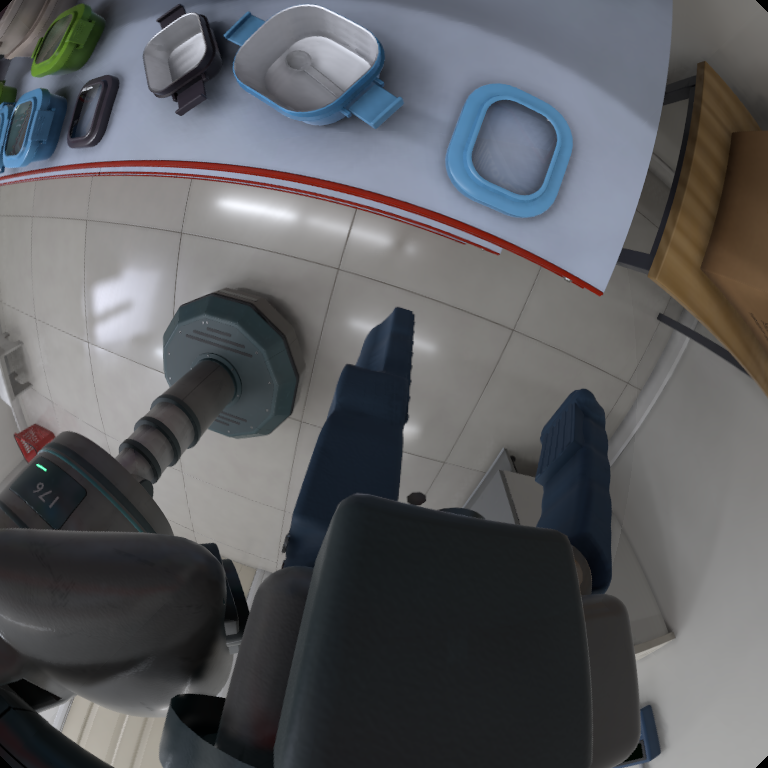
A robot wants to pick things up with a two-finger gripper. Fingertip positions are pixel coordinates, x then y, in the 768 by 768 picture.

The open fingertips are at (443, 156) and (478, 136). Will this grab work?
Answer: No

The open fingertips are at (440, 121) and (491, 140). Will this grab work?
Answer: Yes

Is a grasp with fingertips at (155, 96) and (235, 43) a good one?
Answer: Yes

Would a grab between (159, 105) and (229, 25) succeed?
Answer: Yes

